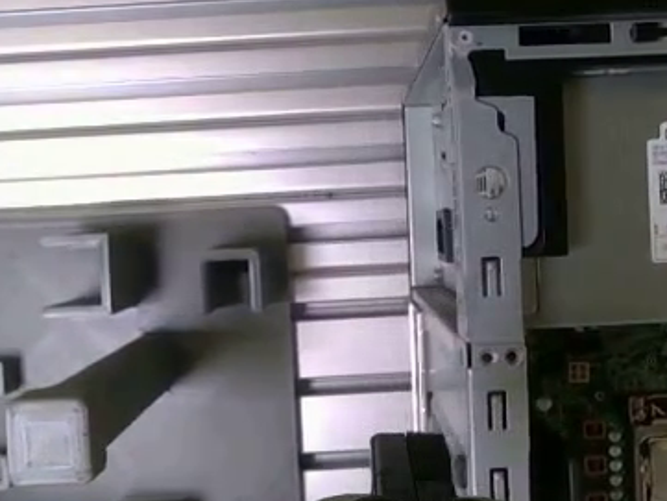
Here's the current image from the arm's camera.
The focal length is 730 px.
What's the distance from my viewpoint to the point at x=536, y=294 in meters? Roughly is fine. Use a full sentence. From the viewpoint of this photo, the point at x=536, y=294 is 0.22 metres away.
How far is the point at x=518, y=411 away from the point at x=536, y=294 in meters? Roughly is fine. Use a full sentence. The actual distance between the point at x=518, y=411 and the point at x=536, y=294 is close to 0.04 metres.
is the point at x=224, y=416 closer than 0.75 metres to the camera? Yes
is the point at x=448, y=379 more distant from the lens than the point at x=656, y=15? Yes
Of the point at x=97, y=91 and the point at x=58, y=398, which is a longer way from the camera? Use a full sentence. In this photo, of the point at x=97, y=91 and the point at x=58, y=398, the more distant one is the point at x=97, y=91.
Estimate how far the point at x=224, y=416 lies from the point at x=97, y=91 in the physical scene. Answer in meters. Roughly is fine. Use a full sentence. A straight line from the point at x=97, y=91 to the point at x=224, y=416 would be 0.18 metres long.
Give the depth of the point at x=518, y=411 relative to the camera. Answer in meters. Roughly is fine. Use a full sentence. The distance from the camera to the point at x=518, y=411 comes out to 0.21 metres.
